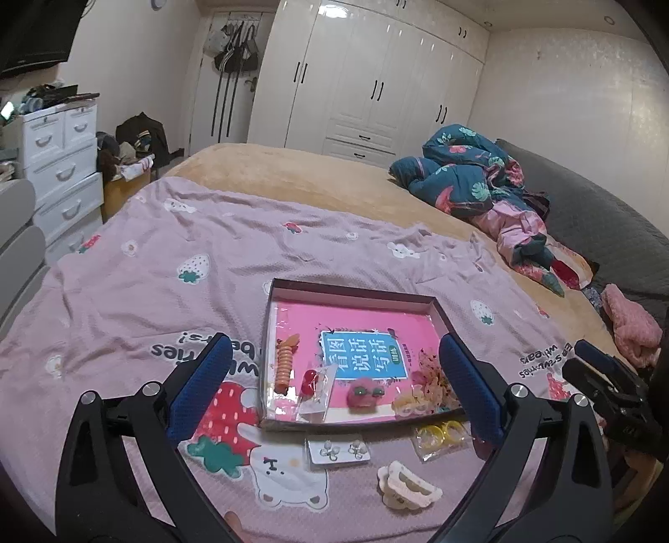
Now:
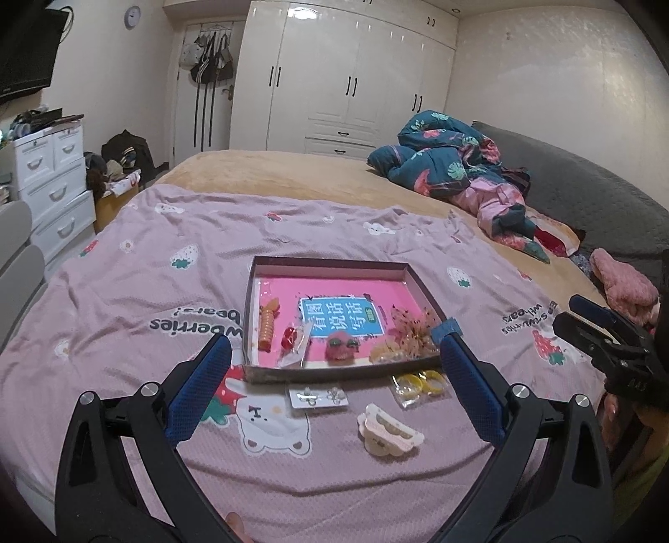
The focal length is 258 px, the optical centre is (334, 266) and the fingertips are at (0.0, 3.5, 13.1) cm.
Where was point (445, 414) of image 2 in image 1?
[461, 465]
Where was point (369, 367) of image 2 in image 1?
[393, 419]
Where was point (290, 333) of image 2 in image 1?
[312, 377]
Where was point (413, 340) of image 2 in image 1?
[438, 387]
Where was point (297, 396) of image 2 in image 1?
[318, 450]
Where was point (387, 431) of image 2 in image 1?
[408, 488]
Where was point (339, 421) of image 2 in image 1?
[359, 475]
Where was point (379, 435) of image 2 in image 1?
[400, 493]
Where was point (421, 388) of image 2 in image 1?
[443, 440]
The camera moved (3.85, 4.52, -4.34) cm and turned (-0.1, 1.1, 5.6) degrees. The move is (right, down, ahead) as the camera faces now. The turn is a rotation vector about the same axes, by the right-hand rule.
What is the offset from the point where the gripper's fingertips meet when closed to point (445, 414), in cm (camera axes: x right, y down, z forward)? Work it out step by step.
Match in image 1: (461, 465)
Lens distortion: too large to triangulate
Depth by eye ≈ 27.1 cm
Right of the camera ≈ 14.3 cm
Down from the camera ≈ 19.1 cm
From the fingertips = (right, down, depth) - fingertips = (14.3, 19.1, 27.1) - (0.0, 3.5, 13.1) = (14.3, 15.6, 14.0) cm
Between the fingers? no
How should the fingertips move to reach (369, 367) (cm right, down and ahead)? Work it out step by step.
Match in image 1: (393, 419)
Lens distortion: too large to triangulate
Depth by eye ≈ 28.9 cm
Right of the camera ≈ 4.2 cm
Down from the camera ≈ 12.0 cm
From the fingertips = (right, down, depth) - fingertips = (4.2, 12.0, 28.9) - (0.0, 3.5, 13.1) = (4.2, 8.5, 15.8) cm
Between the fingers? no
